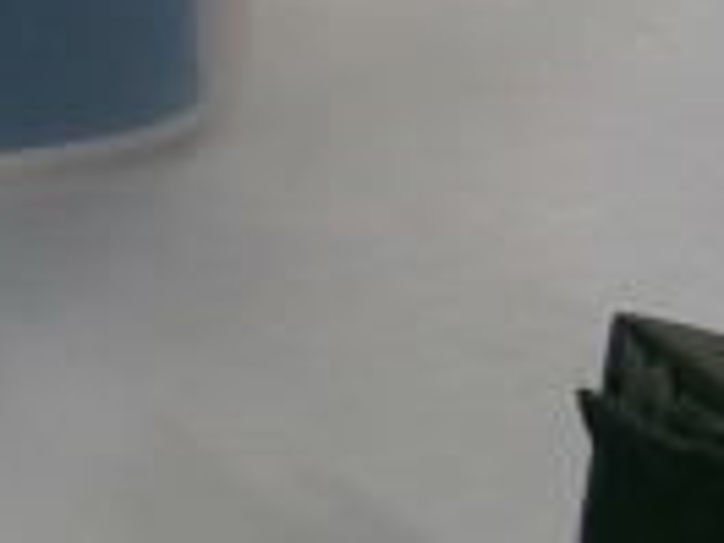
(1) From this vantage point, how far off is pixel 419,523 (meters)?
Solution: 0.137 meters
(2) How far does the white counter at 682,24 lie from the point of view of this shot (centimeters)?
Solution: 17.7 centimeters
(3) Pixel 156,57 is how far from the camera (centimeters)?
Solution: 14.6 centimeters
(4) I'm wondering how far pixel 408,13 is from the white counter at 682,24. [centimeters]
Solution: 3.6 centimeters
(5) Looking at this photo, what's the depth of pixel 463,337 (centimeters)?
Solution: 14.9 centimeters
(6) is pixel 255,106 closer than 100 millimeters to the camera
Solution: no
